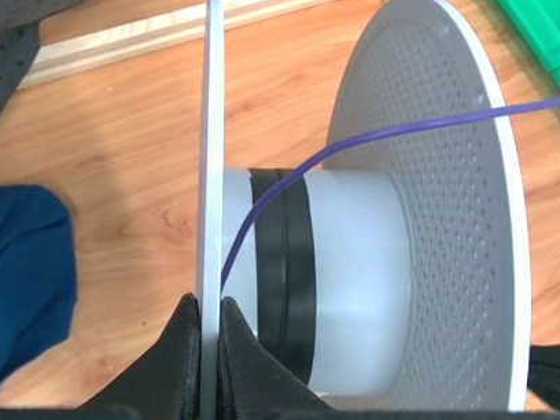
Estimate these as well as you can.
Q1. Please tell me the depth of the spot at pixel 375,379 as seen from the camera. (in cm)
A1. 18.6 centimetres

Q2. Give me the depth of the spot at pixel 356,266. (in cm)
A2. 17.8 centimetres

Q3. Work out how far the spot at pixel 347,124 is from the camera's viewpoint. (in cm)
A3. 24.0 centimetres

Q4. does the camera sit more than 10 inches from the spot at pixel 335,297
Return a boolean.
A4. False

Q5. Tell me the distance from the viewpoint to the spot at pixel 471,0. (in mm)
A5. 672 millimetres

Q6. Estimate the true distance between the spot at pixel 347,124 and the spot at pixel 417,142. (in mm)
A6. 65 millimetres

